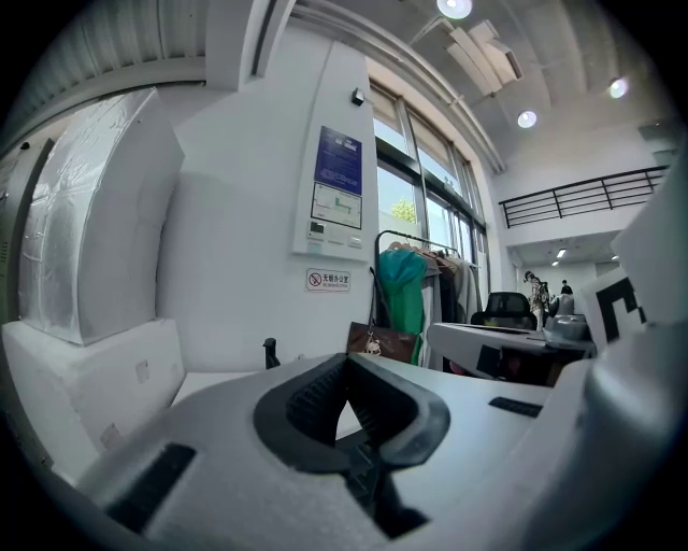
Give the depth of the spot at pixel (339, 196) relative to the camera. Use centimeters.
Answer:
84cm, roughly.
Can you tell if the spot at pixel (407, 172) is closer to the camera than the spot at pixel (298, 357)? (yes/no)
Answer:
No.
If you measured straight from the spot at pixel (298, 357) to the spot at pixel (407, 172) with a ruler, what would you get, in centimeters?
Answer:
They're about 214cm apart.
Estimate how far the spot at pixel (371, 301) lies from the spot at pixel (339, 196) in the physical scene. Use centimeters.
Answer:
They're about 62cm apart.
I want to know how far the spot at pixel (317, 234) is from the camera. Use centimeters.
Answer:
Roughly 77cm.
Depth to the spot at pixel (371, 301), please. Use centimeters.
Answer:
The depth is 92cm.
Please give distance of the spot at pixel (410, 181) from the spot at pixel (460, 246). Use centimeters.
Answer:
Approximately 138cm.
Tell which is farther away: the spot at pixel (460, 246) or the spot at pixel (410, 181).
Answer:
Probably the spot at pixel (460, 246).
